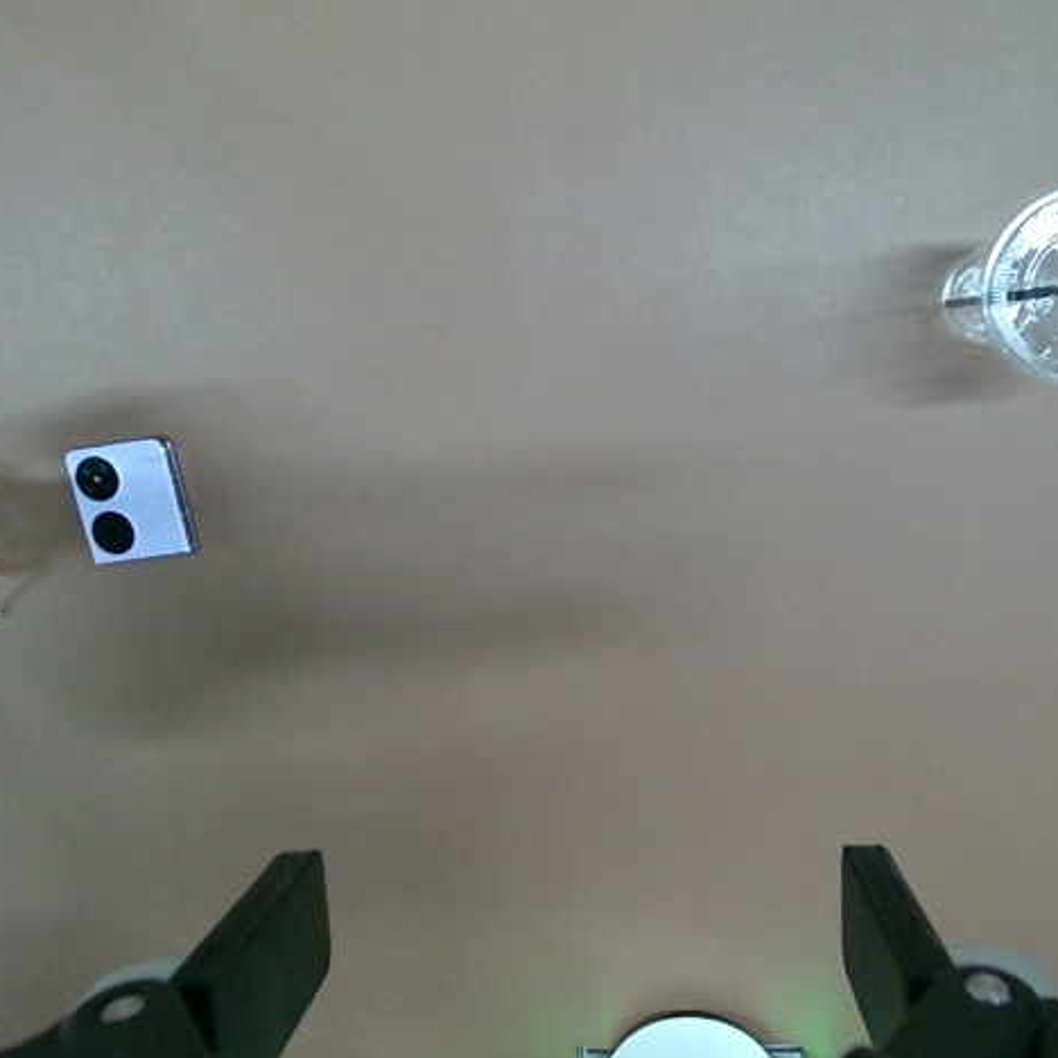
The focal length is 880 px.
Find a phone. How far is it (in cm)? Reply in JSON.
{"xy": [132, 505], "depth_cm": 61.9}
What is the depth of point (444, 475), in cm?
61.9
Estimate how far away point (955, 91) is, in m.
0.55
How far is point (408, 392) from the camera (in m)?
0.61
